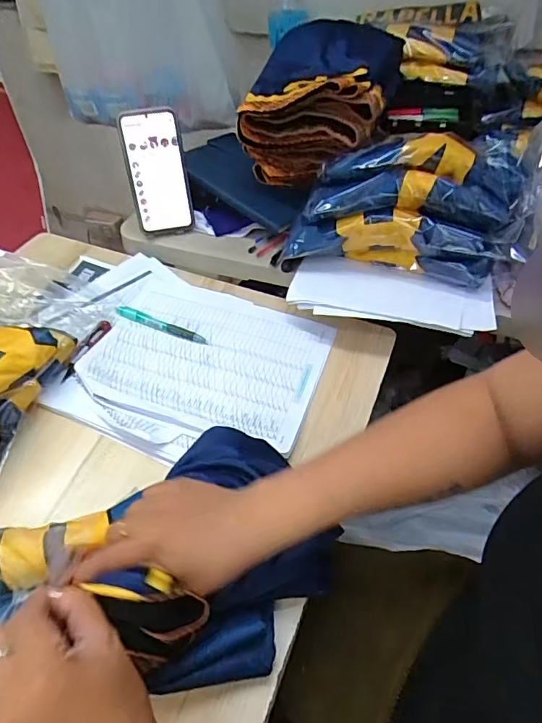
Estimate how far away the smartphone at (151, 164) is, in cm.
68.9
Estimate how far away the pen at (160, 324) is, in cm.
63.8
